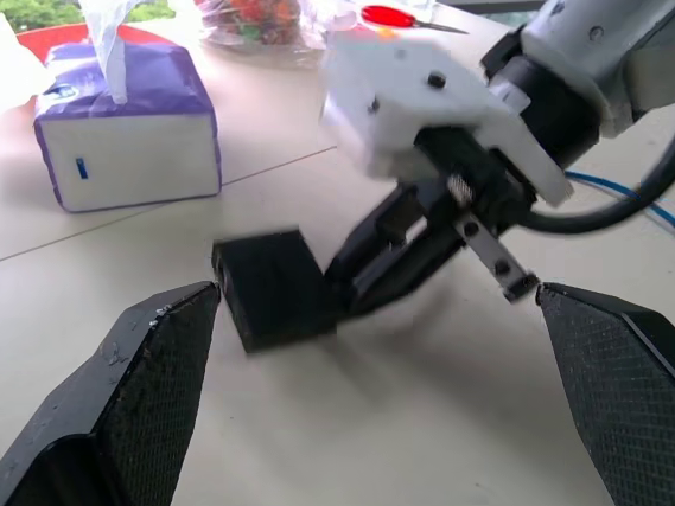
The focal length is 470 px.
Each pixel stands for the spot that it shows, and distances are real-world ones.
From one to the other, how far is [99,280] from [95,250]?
2.5cm

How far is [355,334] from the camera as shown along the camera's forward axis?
0.712 feet

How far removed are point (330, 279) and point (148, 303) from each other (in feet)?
0.479

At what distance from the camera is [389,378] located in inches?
7.89

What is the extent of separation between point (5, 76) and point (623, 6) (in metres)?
0.362

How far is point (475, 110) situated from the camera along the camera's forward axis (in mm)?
146

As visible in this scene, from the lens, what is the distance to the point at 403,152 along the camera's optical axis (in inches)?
5.85

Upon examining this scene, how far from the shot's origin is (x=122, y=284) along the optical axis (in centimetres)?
22.9

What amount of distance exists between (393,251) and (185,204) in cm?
14.8

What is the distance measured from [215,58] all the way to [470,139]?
0.382 m

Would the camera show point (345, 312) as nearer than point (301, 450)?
No

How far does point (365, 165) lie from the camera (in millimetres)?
153

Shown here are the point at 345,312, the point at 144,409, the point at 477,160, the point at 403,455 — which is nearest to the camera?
the point at 144,409

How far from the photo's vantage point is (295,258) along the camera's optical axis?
22.4 cm

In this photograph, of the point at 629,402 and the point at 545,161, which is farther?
the point at 545,161

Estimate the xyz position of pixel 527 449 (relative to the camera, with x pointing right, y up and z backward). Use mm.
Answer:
(74, -77, -179)

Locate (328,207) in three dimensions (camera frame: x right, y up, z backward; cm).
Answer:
(-0.6, 2.9, -29.8)

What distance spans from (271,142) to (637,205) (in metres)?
0.266

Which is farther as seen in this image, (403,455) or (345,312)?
(345,312)

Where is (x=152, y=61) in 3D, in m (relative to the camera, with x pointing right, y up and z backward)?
(-0.113, 0.117, -0.282)

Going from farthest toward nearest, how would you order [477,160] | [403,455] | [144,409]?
[403,455] → [477,160] → [144,409]

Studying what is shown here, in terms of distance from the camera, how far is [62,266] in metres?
0.235

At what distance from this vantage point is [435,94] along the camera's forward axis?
0.475ft
